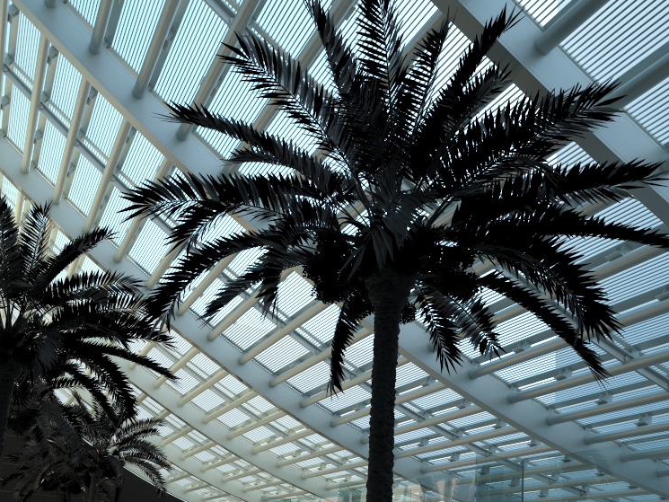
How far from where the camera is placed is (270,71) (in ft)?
23.0

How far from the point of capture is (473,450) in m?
17.8

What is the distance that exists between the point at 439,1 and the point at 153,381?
1811 cm

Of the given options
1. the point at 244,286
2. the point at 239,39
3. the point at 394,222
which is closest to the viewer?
the point at 394,222

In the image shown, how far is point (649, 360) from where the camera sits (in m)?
11.9

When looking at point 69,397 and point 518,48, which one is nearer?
point 518,48

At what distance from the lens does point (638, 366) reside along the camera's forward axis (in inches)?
478

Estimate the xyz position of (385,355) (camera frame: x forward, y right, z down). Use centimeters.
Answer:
(744, 49, 98)

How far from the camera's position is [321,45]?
1047 centimetres

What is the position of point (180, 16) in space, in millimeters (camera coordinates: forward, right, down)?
(12217, -2256, -3348)

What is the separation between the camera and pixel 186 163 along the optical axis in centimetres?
1353

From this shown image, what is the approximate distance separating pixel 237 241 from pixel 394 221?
2.50 metres

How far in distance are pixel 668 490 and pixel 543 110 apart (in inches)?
127

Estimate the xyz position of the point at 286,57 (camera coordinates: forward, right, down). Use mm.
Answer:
(11462, -680, -2601)

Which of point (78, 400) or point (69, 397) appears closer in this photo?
point (78, 400)

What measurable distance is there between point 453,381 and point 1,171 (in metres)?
11.5

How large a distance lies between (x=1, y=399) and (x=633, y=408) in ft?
35.2

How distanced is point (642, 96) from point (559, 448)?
20.4 meters

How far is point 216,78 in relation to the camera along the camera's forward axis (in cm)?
1208

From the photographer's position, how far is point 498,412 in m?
14.6

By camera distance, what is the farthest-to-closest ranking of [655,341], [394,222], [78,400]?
[78,400], [655,341], [394,222]

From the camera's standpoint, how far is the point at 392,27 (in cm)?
740
